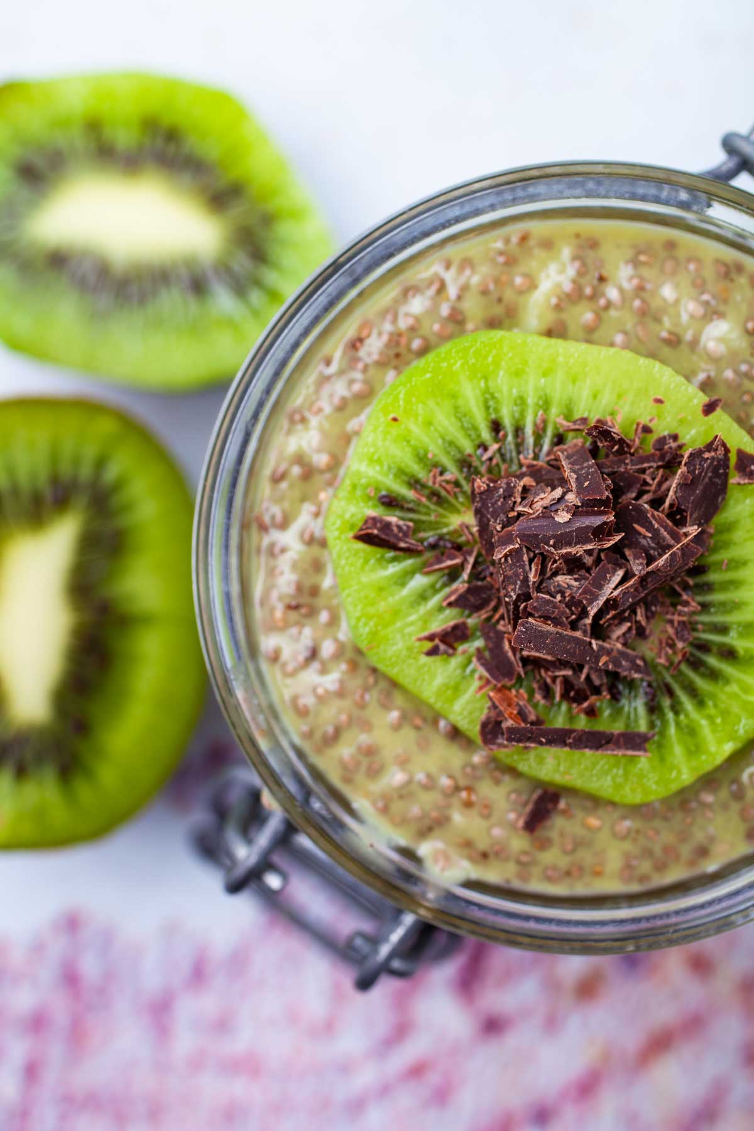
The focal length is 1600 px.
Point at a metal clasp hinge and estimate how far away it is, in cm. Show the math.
Position in the image: (315, 903)
Endpoints: (209, 808), (417, 966)
Size in pixels = sqrt((417 - 209)^2 + (966 - 808)^2) = 261 px
Physical size: about 3.4 cm
Depth = focal length * physical size / size in pixels = 1600 * 3.4 / 261 = 20.8 cm
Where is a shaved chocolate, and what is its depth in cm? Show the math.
Position in the image: (570, 739)
Endpoints: (489, 734), (644, 743)
Size in pixels = sqrt((644 - 489)^2 + (743 - 734)^2) = 155 px
Physical size: about 1.6 cm
Depth = focal length * physical size / size in pixels = 1600 * 1.6 / 155 = 16.5 cm
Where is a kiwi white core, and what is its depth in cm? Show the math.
Position in the image: (125, 220)
Endpoints: (31, 213), (223, 229)
Size in pixels = sqrt((223 - 31)^2 + (229 - 213)^2) = 193 px
Physical size: about 2.6 cm
Depth = focal length * physical size / size in pixels = 1600 * 2.6 / 193 = 21.6 cm
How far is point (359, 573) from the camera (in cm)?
17.3
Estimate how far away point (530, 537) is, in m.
0.161
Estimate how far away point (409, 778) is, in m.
0.176
